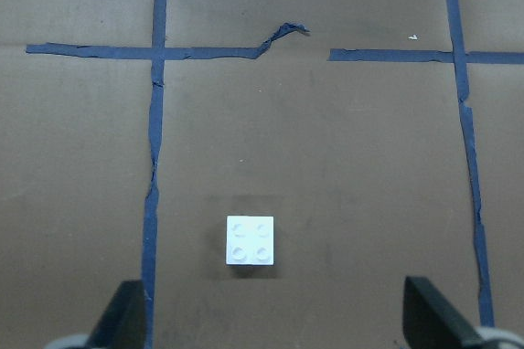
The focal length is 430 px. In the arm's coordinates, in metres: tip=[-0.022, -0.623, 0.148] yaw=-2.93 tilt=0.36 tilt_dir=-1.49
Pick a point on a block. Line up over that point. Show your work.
Block: pixel (250, 234)
Going straight down, the gripper lands at: (249, 268)
Gap right in the picture ≈ 0.000 m
Gap up in the picture ≈ 0.023 m
Picture right, in the arm's axes = (cos(yaw), sin(yaw)) = (cos(-2.93), sin(-2.93)) = (-0.978, -0.210)
Picture up, in the arm's axes = (-sin(yaw), cos(yaw)) = (0.210, -0.978)
Move = gap right × picture right + gap up × picture up = 0.000 × (-0.978, -0.210) + 0.023 × (0.210, -0.978) = (0.005, -0.022) m
Goal = tip + move = (-0.022, -0.623) + (0.005, -0.022) = (-0.017, -0.645) m
Length of the move = √(0.005² + (-0.022)²) = 0.023 m
Already lined up (within 0.02 m)? 0.023 ≥ 0.02, so no
